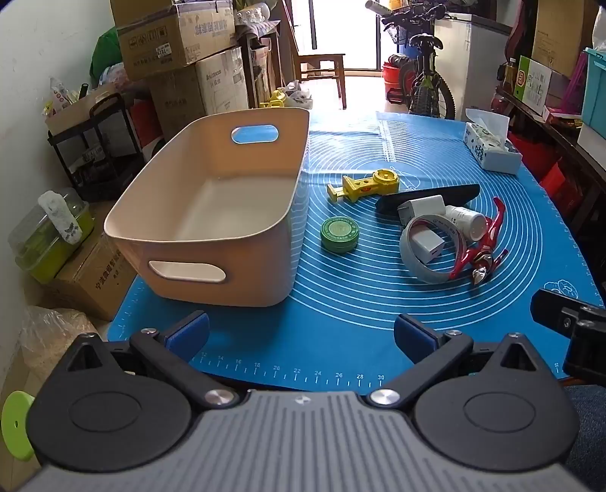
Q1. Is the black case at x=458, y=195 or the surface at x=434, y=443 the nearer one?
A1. The surface at x=434, y=443.

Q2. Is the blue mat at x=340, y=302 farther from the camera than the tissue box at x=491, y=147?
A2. No.

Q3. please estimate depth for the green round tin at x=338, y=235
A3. 34cm.

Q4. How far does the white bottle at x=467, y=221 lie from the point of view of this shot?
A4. 30cm.

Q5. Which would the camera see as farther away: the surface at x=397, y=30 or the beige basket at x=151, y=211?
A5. The surface at x=397, y=30.

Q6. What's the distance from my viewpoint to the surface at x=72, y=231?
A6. 66cm.

